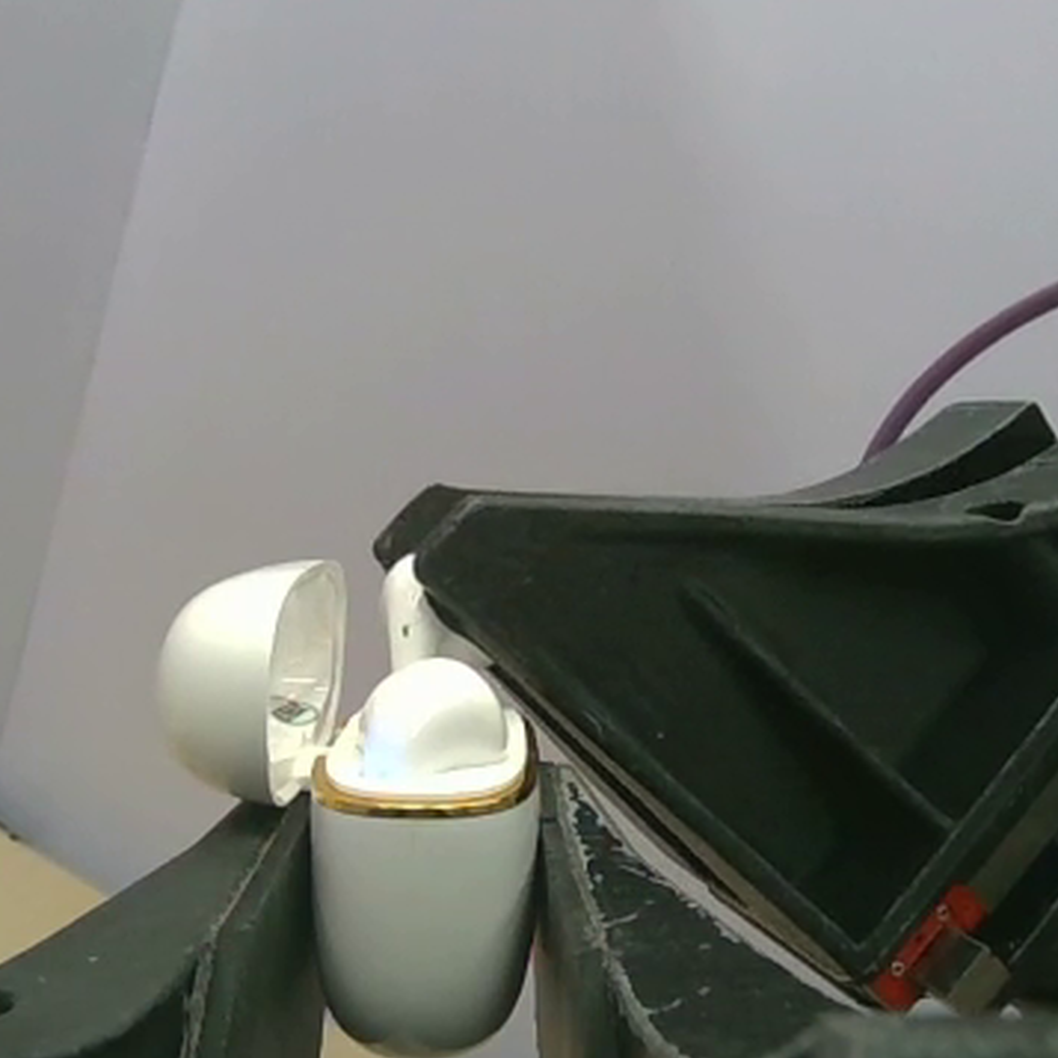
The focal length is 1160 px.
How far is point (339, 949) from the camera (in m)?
0.11
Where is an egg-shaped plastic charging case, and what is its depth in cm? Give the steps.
Position in the image: (422, 786)
Edges: (250, 573), (511, 1004)
Apparent size = √((511 − 250)² + (1004 − 573)²) = 504 px
Actual size ≈ 4.9 cm
Distance from the camera = focal length × actual size ÷ apparent size = 1160 × 4.9 ÷ 504 = 11.3 cm
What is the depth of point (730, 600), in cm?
15.5
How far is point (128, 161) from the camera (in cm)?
82.2
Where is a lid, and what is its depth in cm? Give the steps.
Position in the image: (250, 668)
Edges: (240, 798), (257, 571)
Apparent size = √((257 − 240)² + (798 − 571)²) = 228 px
Actual size ≈ 2.3 cm
Distance from the camera = focal length × actual size ÷ apparent size = 1160 × 2.3 ÷ 228 = 11.7 cm
